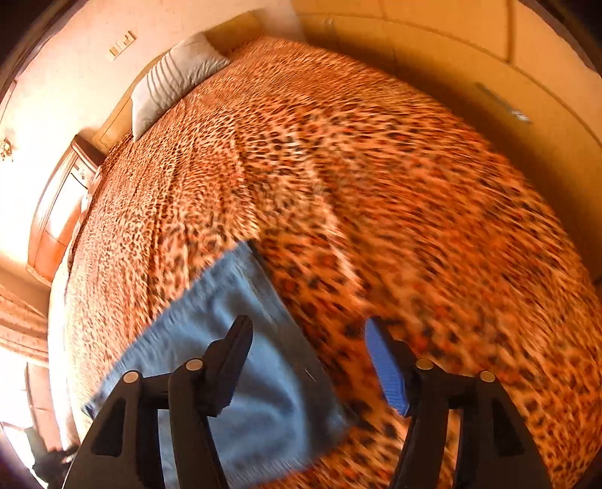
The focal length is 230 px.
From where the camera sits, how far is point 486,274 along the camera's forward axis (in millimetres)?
142

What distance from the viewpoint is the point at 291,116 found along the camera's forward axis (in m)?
0.296

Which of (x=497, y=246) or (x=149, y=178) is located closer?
(x=497, y=246)

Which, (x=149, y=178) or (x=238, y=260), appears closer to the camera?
(x=238, y=260)

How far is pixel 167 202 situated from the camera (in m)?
0.339

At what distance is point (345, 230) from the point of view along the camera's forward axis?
20.3 cm

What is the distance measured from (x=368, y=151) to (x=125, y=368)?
1.451ft

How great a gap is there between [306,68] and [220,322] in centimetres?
48.0

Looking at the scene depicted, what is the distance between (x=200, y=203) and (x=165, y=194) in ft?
0.416

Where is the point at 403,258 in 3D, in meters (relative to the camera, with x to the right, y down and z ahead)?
(0.083, 0.002, 0.176)

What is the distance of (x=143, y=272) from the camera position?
0.980 ft

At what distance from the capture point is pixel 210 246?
25.7cm

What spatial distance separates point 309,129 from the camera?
10.67 inches

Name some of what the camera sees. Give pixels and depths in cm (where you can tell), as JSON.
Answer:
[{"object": "wooden nightstand", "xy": [64, 211]}, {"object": "pants", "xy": [211, 331], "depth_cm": 20.3}, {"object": "wooden wardrobe wall", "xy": [489, 56]}]

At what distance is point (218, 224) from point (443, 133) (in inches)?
11.38

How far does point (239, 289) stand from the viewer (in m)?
0.208

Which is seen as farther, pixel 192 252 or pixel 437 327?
pixel 192 252

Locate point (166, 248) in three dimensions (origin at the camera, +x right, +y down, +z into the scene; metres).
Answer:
(-0.198, -0.011, 0.293)
